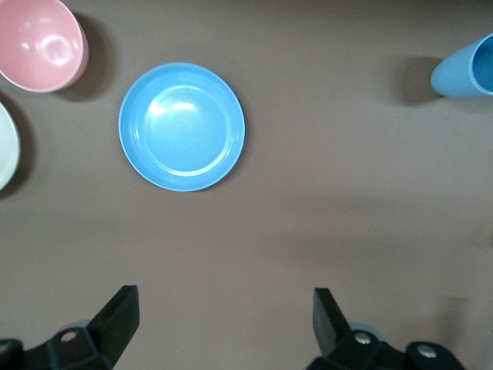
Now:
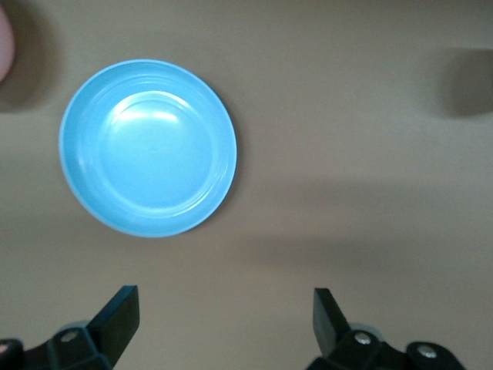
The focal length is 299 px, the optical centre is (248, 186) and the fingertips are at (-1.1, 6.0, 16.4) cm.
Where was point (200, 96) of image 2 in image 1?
[218, 89]
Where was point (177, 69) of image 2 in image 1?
[202, 70]
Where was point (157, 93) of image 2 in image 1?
[188, 87]
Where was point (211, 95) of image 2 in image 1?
[226, 88]
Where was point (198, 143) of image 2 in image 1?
[216, 123]
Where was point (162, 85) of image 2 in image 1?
[191, 81]
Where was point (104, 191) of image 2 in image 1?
[147, 158]
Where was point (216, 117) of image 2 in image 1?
[230, 103]
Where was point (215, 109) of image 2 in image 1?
[229, 98]
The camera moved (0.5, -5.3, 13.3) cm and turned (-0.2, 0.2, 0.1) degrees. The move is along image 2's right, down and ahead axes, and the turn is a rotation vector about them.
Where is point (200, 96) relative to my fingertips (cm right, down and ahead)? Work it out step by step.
In image 1: (218, 89)
Lens distortion: small
Corrected for the turn = (218, 89) rotated by (0.2, -0.2, -0.1) degrees = (217, 88)
Shift in x = 217 - 200 = 17 px
Pixels from centre = 217 - 248 = -31 px
Depth = (focal length * move right - pixels from centre * move ahead) / shift = (299 * 0.5 - (-31) * 13.3) / 17 = (149.5 - (-412.3)) / 17 = 561.8 / 17 = 33.0 cm
Right of the camera = (x - centre x) * depth / focal length = (200 - 248) * 33.0 / 299 = -5.3 cm
Down from the camera = (y - centre y) * depth / focal length = (96 - 186) * 33.0 / 299 = -9.9 cm
Offset = (right, down, depth) - fingertips = (-5.3, -9.9, 33.0) - (-1.1, 6.0, 16.4) = (-4.2, -15.9, 16.6) cm
If I closed now, would that point be between the fingertips? no
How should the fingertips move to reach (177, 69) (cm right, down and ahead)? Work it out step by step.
In image 1: (202, 70)
Lens distortion: small
Corrected for the turn = (202, 70) rotated by (0.2, -0.2, -0.1) degrees = (201, 69)
Shift in x = 201 - 177 = 24 px
Pixels from centre = 201 - 248 = -47 px
Depth = (focal length * move right - pixels from centre * move ahead) / shift = (299 * 0.5 - (-47) * 13.3) / 24 = (149.5 - (-625.1)) / 24 = 774.6 / 24 = 32.3 cm
Right of the camera = (x - centre x) * depth / focal length = (177 - 248) * 32.3 / 299 = -7.7 cm
Down from the camera = (y - centre y) * depth / focal length = (69 - 186) * 32.3 / 299 = -12.6 cm
Offset = (right, down, depth) - fingertips = (-7.7, -12.6, 32.3) - (-1.1, 6.0, 16.4) = (-6.6, -18.6, 15.9) cm
If I closed now, would that point be between the fingertips? no
